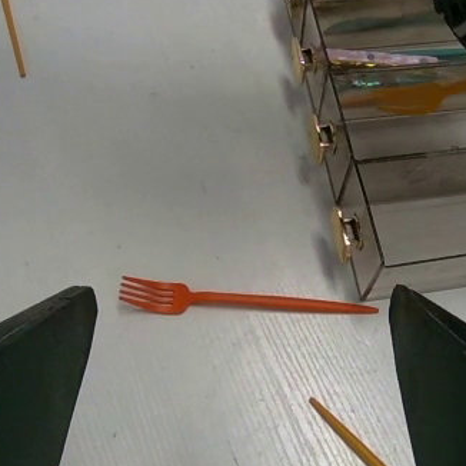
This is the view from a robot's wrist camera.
Prompt: Could you work out how far sideways the hand needs to shift to line up with the red-orange fork at [236, 300]? Give it in mm.
Response: Something like 14 mm to the left.

Prompt: how far forward must the claw go to be level with the red-orange fork at [236, 300]
Give it in mm.
Response: 131 mm.

